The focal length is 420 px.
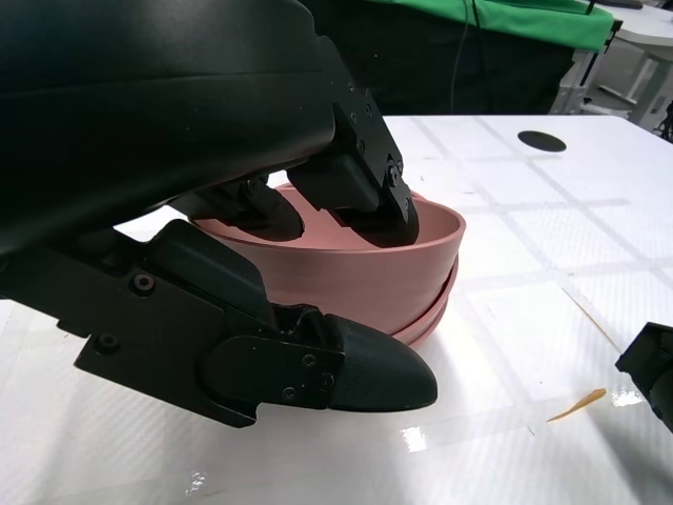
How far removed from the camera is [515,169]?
45.0 cm

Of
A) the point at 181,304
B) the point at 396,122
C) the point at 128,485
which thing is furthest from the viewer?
the point at 396,122

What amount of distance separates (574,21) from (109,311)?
1.01 m

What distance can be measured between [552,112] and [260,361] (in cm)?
103.9

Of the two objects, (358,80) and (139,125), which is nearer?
(139,125)

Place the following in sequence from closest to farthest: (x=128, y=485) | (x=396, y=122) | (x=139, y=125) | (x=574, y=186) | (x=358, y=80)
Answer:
(x=139, y=125), (x=128, y=485), (x=574, y=186), (x=396, y=122), (x=358, y=80)

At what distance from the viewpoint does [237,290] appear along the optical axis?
8.7 centimetres

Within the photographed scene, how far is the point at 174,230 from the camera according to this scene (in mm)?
85

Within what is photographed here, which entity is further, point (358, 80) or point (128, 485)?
point (358, 80)

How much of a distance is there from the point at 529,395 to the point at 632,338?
9.8cm

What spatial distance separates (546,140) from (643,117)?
2.841 feet

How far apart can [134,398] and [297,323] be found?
0.506 feet

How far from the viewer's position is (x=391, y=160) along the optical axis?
5.27 inches

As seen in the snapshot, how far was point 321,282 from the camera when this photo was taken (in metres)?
0.13

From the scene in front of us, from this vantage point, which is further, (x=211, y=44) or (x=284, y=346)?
(x=284, y=346)

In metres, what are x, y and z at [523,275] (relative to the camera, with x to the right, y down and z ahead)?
(0.134, 0.016, 0.308)

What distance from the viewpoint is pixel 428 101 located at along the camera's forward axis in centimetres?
84.4

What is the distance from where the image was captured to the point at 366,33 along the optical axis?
2.434 feet

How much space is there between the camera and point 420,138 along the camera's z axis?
496mm

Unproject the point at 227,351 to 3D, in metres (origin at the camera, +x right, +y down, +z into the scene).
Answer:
(-0.023, 0.020, 0.084)

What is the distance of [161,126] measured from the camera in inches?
2.38

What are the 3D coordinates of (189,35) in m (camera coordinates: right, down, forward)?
(-0.023, -0.033, 0.064)

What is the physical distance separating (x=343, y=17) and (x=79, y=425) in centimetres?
73.2
